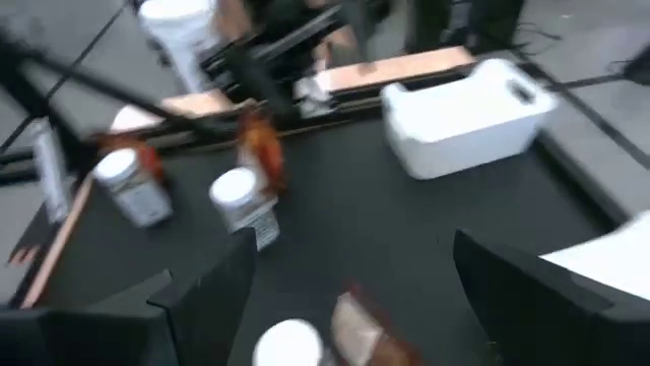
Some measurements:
viewer distance to the spot at pixel column 124, row 41 (inches):
122.3
the spot at pixel column 400, row 272 distance from viewpoint (inches):
15.1
the spot at pixel column 17, row 181 depth (from camera) (inches):
22.6
nearer the camera, the spot at pixel column 386, row 150 or the spot at pixel column 469, row 294:
spot at pixel column 469, row 294
relative depth the spot at pixel column 375, row 248 wrt the spot at pixel column 265, row 57 (inches):
4.9
distance the spot at pixel column 400, row 272 to the spot at pixel column 124, row 41 (inches):
145.4
